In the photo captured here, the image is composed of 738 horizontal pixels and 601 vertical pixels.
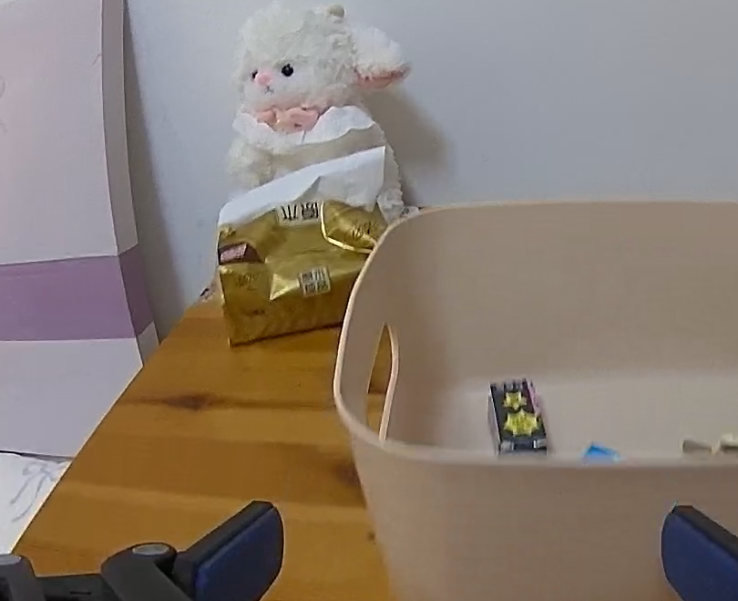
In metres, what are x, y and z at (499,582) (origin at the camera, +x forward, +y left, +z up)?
(0.199, -0.039, -0.089)

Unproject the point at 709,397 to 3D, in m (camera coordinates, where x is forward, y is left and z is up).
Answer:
(0.340, -0.187, -0.052)

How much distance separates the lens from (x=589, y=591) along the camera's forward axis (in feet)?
0.64

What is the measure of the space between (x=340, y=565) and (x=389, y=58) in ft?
1.29

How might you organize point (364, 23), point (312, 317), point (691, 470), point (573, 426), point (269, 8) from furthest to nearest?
1. point (364, 23)
2. point (269, 8)
3. point (312, 317)
4. point (573, 426)
5. point (691, 470)

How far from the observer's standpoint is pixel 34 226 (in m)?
0.66

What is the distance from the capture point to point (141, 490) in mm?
347

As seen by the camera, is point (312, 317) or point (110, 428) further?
point (312, 317)

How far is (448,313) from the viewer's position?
354 mm

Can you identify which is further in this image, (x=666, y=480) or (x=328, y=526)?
(x=328, y=526)

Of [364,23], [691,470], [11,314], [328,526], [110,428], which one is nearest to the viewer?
[691,470]

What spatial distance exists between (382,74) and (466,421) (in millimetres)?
304

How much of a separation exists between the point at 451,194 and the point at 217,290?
9.70 inches

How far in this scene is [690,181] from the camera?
595 mm

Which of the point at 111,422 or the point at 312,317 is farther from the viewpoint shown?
the point at 312,317

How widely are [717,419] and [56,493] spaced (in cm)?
37.1

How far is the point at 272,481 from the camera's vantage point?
13.46 inches

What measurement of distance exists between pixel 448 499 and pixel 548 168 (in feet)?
1.64

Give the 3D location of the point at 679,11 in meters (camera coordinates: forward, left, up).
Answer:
(0.525, -0.267, 0.266)

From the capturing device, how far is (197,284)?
0.75 metres

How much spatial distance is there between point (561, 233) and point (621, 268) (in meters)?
0.04

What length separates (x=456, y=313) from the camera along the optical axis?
13.98 inches

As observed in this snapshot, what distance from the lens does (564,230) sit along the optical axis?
332mm
